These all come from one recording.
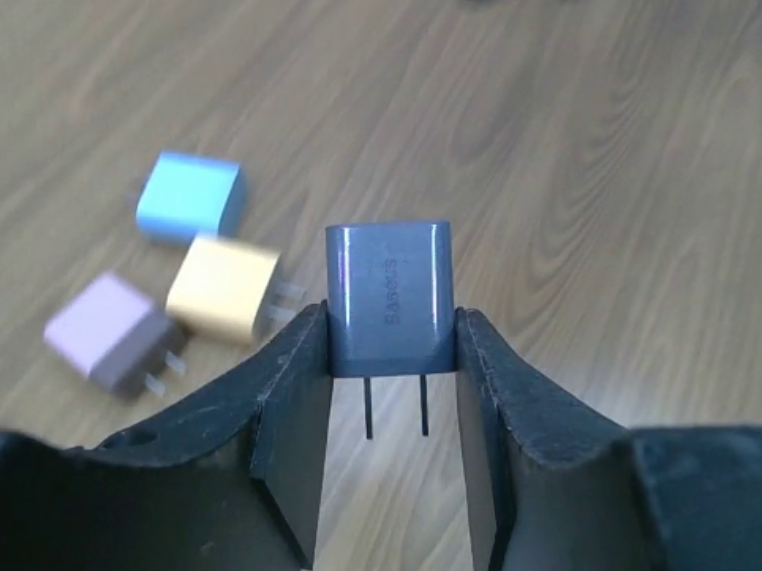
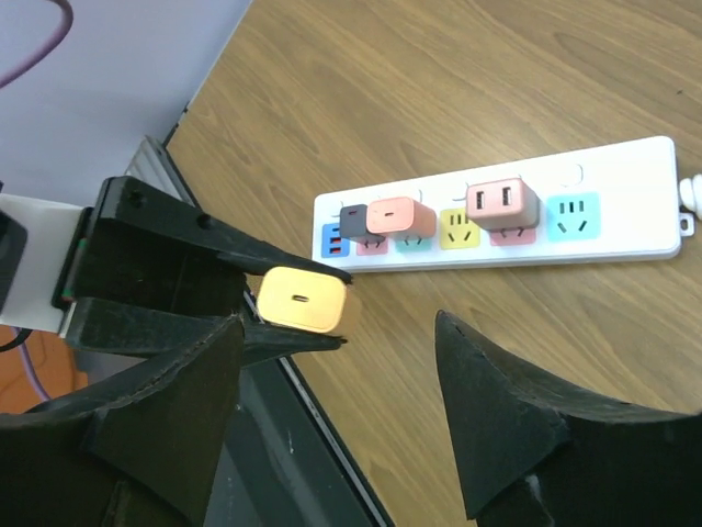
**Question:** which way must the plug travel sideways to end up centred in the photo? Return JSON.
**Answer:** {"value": "left"}

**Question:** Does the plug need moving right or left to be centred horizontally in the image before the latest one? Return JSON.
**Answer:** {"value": "right"}

